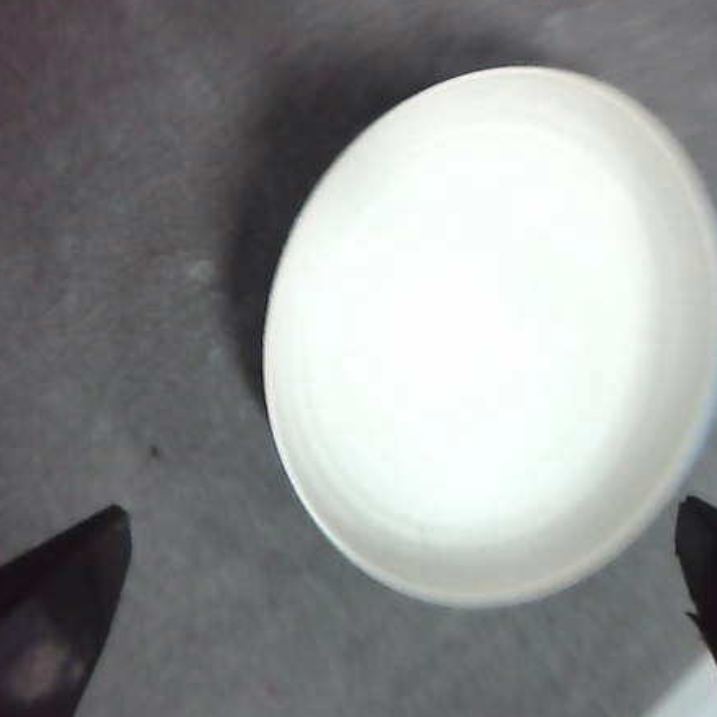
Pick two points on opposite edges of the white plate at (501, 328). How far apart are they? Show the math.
Actual span: about 20.8 cm
Opposite edges: (497, 69), (497, 605)
Span in the image = 605 - 69 = 536 px
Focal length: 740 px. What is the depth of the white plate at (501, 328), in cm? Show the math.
Depth = focal length * actual span / span in the image = 740 * 20.8 / 536 = 28.7 cm
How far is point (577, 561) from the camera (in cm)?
31.5
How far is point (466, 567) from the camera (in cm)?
30.9
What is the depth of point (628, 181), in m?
0.316
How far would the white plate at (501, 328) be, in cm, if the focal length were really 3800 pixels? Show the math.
Depth = focal length * actual span / span in the image = 3800 * 20.8 / 536 = 147.5 cm
